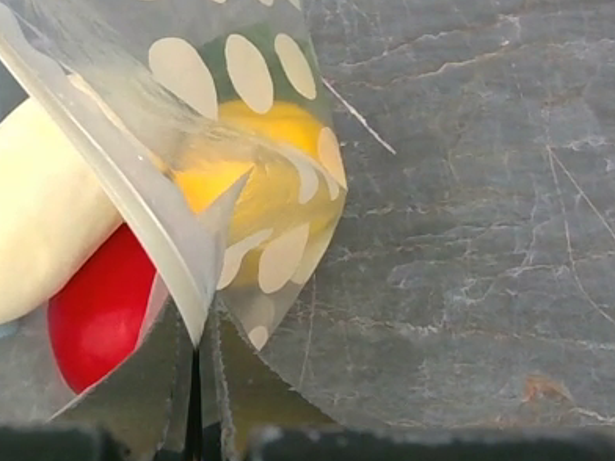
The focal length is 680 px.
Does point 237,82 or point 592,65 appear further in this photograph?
point 592,65

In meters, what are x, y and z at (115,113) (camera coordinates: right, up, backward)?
(-0.035, 0.022, -0.121)

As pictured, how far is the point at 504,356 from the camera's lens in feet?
1.069

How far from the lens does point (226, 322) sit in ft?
0.395

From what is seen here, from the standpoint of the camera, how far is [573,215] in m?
0.346

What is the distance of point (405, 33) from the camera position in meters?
0.391

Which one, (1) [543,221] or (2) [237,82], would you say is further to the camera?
(1) [543,221]

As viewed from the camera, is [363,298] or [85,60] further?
[363,298]

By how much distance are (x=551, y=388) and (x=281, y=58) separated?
0.190 meters

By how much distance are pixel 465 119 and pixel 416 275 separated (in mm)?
89

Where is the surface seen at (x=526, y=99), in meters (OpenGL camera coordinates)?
(0.111, 0.068, -0.369)

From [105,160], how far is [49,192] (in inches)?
4.62

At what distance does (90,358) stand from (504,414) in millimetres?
187

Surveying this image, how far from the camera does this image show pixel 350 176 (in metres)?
0.365

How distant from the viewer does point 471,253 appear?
0.344 metres

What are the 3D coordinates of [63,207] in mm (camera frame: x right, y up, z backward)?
(-83, 8, -221)

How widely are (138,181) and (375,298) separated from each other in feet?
0.776

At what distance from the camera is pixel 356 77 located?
0.385m

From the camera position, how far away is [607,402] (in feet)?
1.035

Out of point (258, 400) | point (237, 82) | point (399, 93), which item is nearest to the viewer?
point (258, 400)

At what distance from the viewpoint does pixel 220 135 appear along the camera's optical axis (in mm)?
182

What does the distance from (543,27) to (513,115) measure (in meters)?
0.056

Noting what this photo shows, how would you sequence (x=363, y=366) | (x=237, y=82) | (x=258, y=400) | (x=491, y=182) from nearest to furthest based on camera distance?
1. (x=258, y=400)
2. (x=237, y=82)
3. (x=363, y=366)
4. (x=491, y=182)
